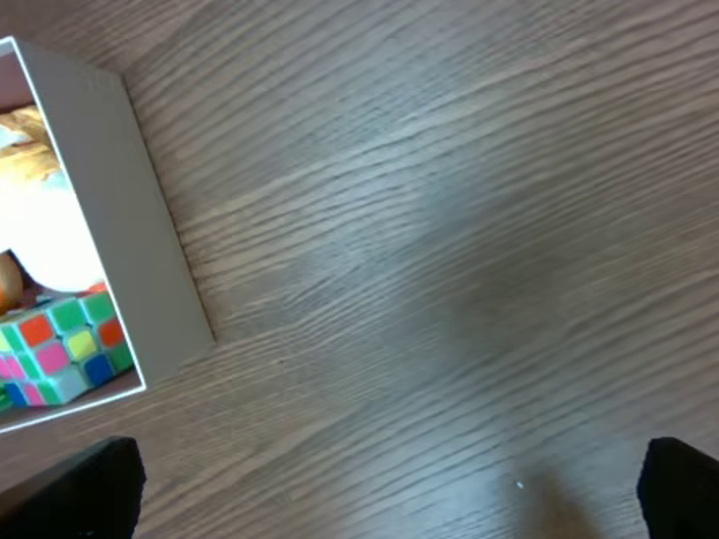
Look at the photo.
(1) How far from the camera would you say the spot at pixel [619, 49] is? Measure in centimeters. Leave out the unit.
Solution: 31.1
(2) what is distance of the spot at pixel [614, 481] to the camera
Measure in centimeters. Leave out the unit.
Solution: 34.7
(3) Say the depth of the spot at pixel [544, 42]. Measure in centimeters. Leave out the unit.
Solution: 31.7
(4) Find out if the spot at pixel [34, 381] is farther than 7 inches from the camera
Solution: yes
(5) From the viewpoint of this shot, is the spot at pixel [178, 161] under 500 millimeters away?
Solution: yes
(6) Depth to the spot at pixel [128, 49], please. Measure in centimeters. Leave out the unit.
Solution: 35.6
